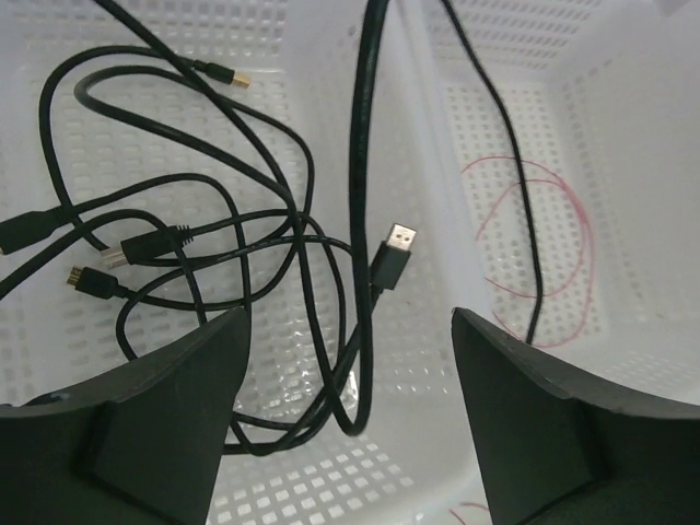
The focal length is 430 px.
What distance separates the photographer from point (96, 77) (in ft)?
0.899

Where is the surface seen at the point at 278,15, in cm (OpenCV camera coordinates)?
(-5.2, -17.9, 30.0)

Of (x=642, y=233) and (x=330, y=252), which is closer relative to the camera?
(x=330, y=252)

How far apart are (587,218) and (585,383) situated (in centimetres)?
39.8

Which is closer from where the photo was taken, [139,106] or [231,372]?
[231,372]

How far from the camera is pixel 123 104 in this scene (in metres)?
0.288

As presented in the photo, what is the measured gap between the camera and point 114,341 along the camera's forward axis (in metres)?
0.264

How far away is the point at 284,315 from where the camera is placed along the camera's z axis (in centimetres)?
30.5

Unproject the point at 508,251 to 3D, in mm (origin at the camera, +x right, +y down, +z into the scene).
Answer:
(141, -17, 388)

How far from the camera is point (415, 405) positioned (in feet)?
0.877

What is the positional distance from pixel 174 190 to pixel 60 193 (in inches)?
2.57

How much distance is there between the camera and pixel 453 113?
39.5 centimetres

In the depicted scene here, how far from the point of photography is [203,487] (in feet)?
0.359

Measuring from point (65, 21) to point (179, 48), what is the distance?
67 millimetres

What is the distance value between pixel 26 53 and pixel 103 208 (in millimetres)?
107

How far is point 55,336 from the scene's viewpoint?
0.253m

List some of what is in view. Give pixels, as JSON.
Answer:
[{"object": "pink wire", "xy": [547, 252]}]

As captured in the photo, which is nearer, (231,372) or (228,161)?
(231,372)
